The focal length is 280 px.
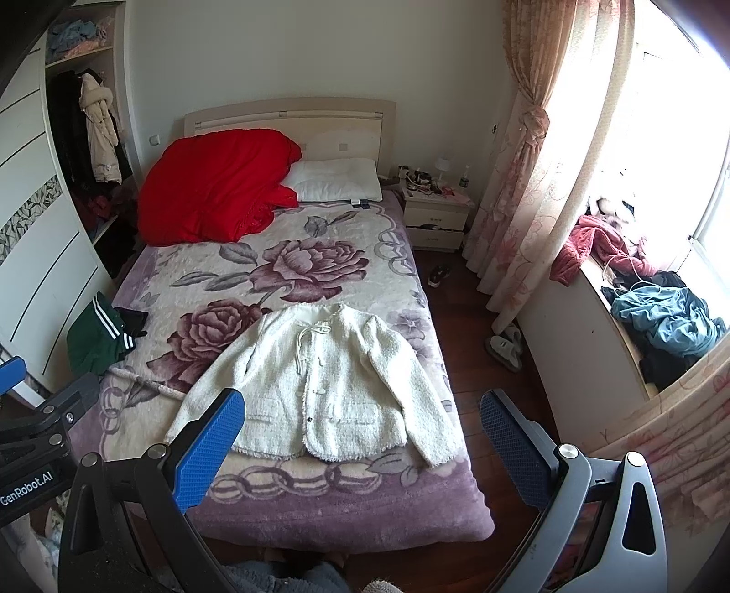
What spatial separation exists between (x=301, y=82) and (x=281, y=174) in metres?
0.65

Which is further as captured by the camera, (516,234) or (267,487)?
(516,234)

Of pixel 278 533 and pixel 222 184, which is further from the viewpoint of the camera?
pixel 222 184

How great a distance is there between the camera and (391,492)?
57.5 centimetres

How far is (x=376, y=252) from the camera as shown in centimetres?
118.8

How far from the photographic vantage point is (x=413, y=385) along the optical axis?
0.77 metres

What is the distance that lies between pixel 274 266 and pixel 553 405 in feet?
4.71

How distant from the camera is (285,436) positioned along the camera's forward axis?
64.4 centimetres

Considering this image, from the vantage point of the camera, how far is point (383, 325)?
35.28 inches

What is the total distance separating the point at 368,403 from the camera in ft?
2.40

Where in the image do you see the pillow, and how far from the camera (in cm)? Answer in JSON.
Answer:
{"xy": [336, 180], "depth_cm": 145.7}

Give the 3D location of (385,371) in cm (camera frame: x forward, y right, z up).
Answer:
(77.1, 6.7, -17.3)

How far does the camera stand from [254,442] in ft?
2.03

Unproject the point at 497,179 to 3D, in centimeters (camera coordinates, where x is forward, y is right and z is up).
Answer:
(136.7, 79.4, 75.3)

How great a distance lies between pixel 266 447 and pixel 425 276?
1382 millimetres

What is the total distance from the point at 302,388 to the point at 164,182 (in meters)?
1.29

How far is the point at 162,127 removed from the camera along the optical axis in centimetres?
128.6

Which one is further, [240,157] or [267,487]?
[240,157]
